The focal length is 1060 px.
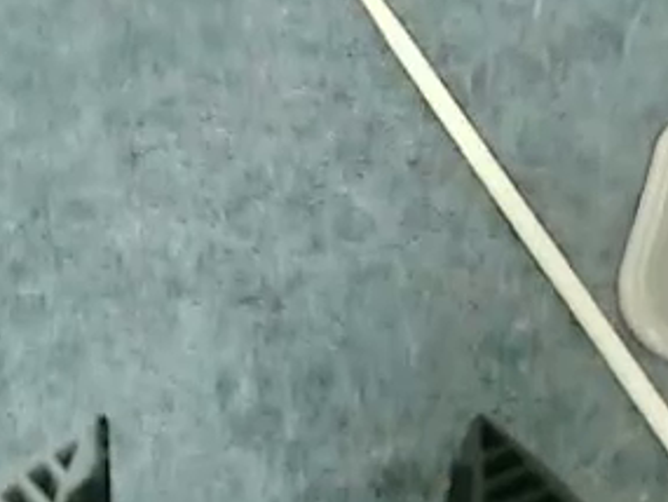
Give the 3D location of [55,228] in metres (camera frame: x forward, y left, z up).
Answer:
(0.227, 0.060, 0.005)

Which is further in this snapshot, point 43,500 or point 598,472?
point 598,472

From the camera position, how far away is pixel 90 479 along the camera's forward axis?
0.379ft

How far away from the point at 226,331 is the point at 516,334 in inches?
2.59

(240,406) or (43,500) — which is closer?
(43,500)

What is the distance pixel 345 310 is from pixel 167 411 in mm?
45

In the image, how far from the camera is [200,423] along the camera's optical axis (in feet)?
0.740

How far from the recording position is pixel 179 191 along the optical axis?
0.233 m

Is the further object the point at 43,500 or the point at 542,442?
the point at 542,442

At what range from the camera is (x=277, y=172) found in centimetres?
23.9

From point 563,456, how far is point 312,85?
10.0 cm

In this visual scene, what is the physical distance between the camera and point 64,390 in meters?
0.220

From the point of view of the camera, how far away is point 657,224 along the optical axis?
0.855 ft

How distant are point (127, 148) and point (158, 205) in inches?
0.58

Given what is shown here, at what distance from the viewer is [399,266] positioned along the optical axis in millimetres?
242

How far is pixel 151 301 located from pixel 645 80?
0.441 ft

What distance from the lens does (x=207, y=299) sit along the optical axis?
0.753 ft

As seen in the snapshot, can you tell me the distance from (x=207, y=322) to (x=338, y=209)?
3.9 cm

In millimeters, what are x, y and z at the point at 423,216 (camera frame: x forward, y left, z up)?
(246, -20, 8)

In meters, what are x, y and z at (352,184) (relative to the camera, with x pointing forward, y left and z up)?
(0.243, -0.004, 0.015)

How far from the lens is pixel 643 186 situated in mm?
266
